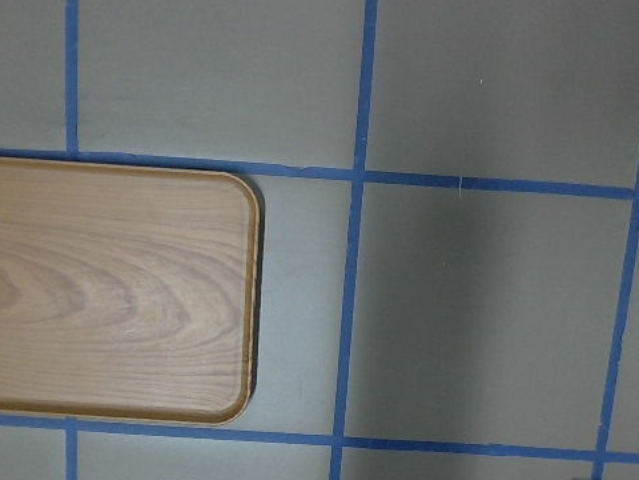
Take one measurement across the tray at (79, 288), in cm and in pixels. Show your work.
Actual size ≈ 22.4 cm
Edges: (68, 415), (84, 164)
Size in pixels = sqrt((84 - 68)^2 + (415 - 164)^2) = 252 px
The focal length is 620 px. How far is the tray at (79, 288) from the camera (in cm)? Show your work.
Distance from the camera = focal length * actual size / size in pixels = 620 * 22.4 / 252 = 55.1 cm
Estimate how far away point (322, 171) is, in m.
0.52
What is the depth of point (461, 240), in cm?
53.2
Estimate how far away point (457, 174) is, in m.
0.52
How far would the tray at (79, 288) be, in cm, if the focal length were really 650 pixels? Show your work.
Distance from the camera = focal length * actual size / size in pixels = 650 * 22.4 / 252 = 57.8 cm
